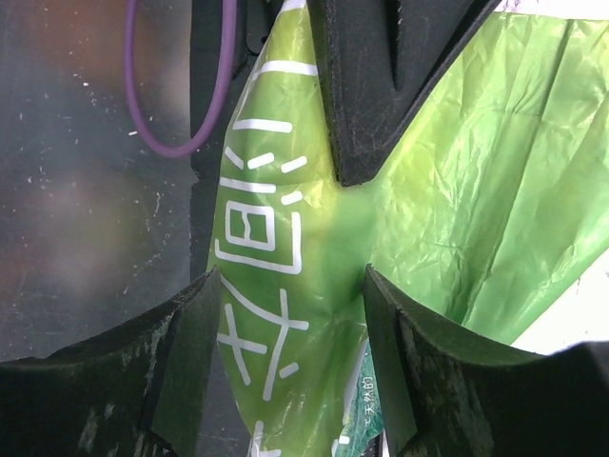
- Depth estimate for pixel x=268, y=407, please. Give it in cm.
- Roughly 15.3 cm
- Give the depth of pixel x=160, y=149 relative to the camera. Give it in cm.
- Roughly 29.0 cm
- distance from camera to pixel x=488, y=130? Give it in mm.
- Roughly 172 mm
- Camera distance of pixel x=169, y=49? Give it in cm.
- Roughly 28.4 cm
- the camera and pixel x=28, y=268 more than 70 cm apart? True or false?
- False
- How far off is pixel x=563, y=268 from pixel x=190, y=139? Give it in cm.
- Roughly 25.4 cm
